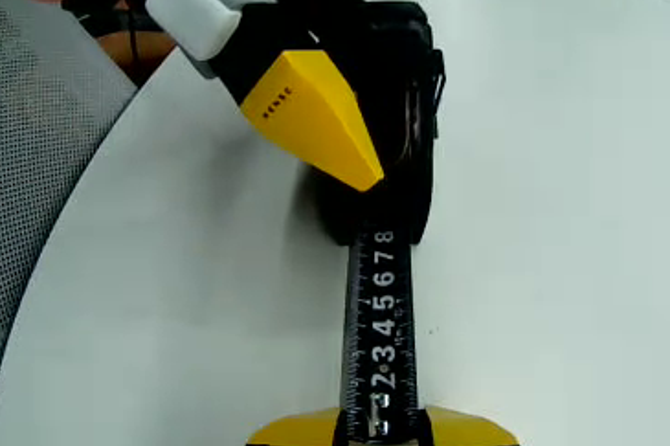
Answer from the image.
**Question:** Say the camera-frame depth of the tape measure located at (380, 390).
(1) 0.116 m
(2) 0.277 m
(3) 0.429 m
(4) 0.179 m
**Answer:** (1) 0.116 m

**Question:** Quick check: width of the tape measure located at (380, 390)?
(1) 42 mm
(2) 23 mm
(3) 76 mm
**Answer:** (2) 23 mm

